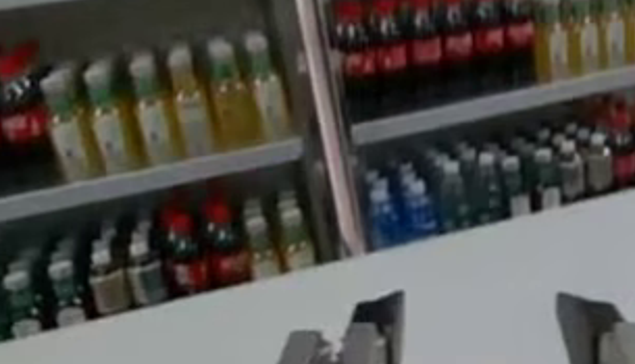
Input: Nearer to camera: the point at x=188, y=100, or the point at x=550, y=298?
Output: the point at x=550, y=298
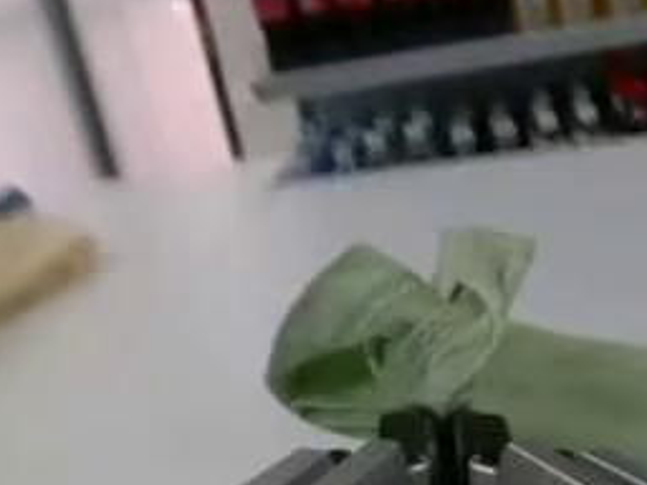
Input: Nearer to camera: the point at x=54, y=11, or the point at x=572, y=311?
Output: the point at x=572, y=311
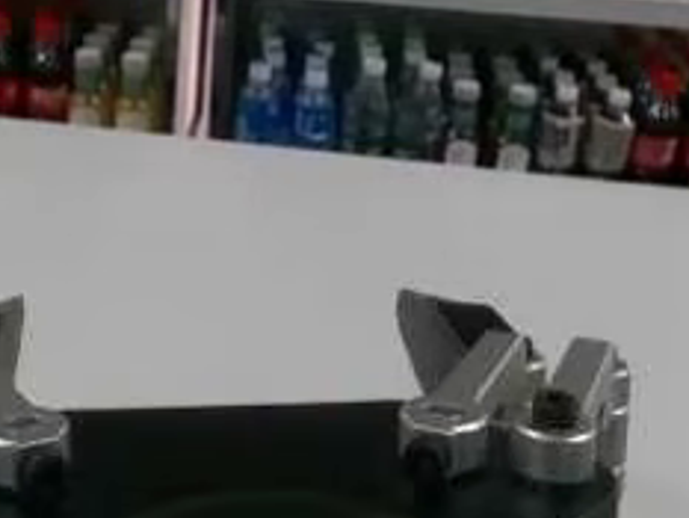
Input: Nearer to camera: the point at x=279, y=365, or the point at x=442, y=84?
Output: the point at x=279, y=365
